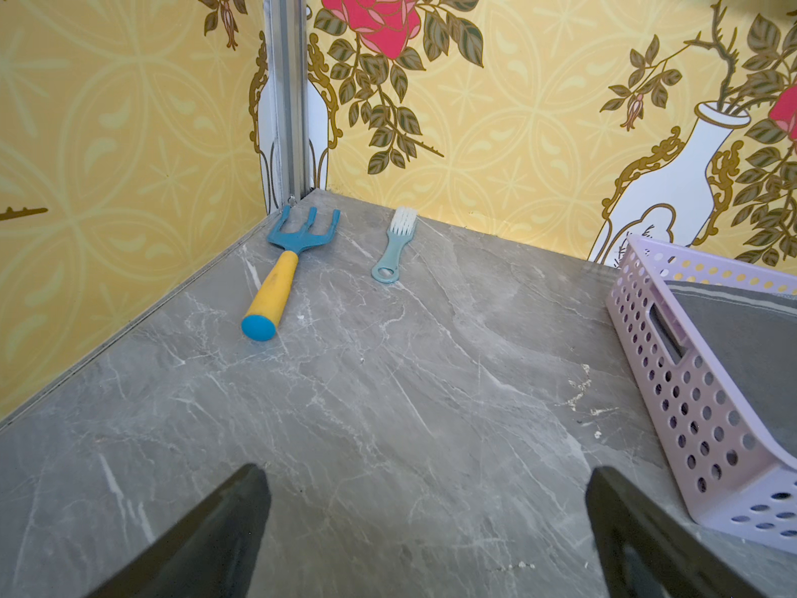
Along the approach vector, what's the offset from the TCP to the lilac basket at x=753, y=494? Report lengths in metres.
Roughly 0.057 metres ahead of the tips.
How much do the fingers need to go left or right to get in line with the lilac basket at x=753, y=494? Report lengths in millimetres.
Estimate: 183 millimetres right.
